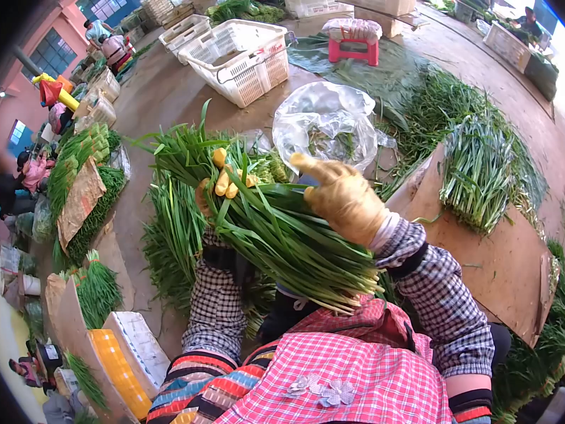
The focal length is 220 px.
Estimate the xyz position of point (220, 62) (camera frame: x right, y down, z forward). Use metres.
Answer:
(-0.471, -1.105, 1.271)

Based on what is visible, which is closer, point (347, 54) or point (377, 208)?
point (377, 208)

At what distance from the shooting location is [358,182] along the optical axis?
27.8 centimetres

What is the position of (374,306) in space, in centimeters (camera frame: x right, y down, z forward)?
(17.8, 18.3, 36.6)

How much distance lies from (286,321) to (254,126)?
105.8 cm

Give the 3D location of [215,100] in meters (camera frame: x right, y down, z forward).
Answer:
(-0.494, -0.804, 1.365)

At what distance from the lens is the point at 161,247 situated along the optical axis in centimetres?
60.2

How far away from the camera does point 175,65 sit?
5.261ft

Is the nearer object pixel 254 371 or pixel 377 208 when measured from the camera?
pixel 254 371

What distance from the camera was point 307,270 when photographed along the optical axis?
32.2cm

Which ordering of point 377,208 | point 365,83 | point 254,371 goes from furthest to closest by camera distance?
point 365,83
point 377,208
point 254,371

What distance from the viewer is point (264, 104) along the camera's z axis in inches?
46.80

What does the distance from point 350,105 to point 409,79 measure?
669 millimetres

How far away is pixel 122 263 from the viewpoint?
110.7 cm

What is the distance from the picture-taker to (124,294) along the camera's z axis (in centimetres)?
106.4

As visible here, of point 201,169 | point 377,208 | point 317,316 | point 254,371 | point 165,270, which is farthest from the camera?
point 165,270

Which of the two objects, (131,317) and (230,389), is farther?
(131,317)

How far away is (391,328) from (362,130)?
90.4 cm

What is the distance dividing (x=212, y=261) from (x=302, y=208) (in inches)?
6.89

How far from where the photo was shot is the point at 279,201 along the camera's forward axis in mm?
328

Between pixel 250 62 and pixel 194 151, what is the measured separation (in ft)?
3.083

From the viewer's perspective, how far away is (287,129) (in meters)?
0.845

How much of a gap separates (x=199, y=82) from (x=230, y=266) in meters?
1.709
